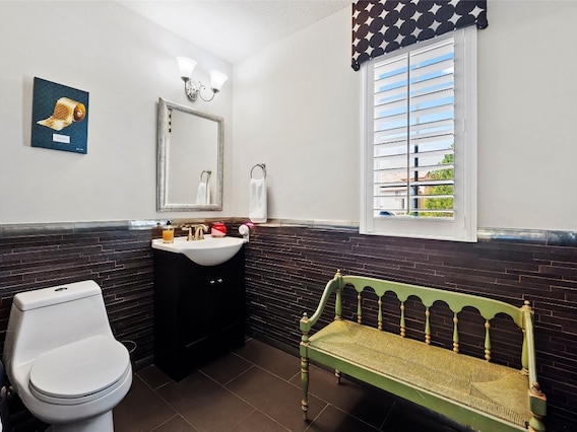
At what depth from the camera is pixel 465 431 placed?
5.06 ft

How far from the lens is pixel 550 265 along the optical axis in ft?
4.51

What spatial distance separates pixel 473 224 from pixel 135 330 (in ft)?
7.53

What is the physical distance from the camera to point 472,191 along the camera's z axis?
1.55 meters

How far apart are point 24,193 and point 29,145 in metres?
0.27

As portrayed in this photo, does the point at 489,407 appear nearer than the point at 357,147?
Yes

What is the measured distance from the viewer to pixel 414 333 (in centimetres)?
171

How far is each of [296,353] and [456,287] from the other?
1.29m

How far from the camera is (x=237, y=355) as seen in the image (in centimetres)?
224

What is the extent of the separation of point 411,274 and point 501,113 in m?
0.98

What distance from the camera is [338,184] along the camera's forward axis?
2044 mm

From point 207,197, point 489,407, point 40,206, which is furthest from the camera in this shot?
point 207,197

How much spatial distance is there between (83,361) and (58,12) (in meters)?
1.99

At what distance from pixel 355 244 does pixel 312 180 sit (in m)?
0.60

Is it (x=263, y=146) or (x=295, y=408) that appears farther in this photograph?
(x=263, y=146)

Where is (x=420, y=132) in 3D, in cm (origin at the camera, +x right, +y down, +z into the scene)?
(77, -50, 170)

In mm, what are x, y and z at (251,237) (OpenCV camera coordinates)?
(-337, 195, 2524)

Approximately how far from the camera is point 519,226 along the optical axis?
4.76 feet

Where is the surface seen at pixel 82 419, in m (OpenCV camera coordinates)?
(-0.85, 0.84, 1.14)

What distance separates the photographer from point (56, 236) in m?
1.65

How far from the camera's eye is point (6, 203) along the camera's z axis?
1484 millimetres

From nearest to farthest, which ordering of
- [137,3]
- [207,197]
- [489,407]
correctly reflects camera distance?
[489,407], [137,3], [207,197]

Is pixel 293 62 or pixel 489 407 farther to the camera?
pixel 293 62
